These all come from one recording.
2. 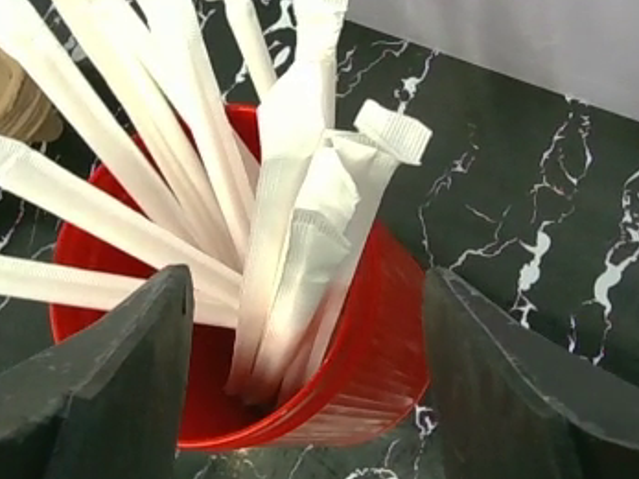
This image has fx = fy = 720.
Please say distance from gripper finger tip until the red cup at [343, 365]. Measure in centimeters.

6.8 centimeters

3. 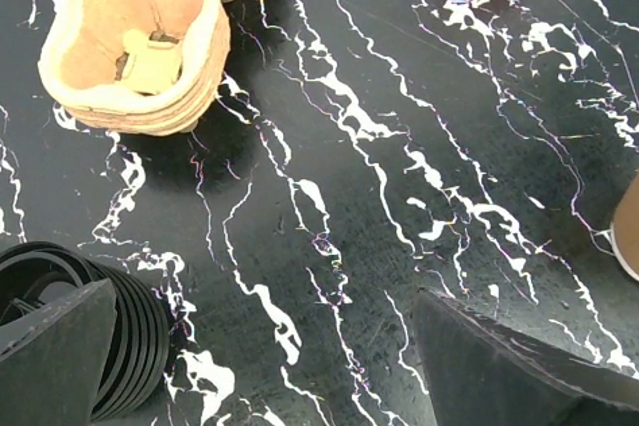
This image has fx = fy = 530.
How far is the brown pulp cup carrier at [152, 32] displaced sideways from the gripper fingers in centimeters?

7.9 centimeters to the left

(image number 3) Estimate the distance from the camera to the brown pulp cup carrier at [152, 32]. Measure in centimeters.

35.6 centimeters

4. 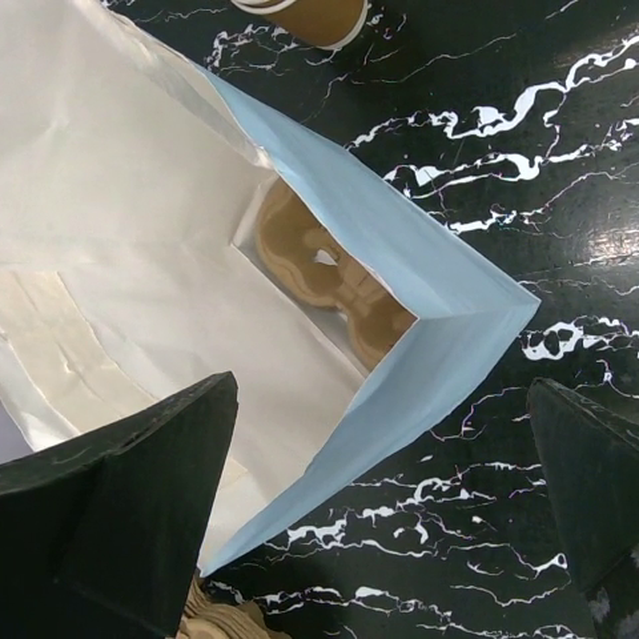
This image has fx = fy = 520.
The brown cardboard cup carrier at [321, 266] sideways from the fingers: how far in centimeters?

5.4 centimeters to the left

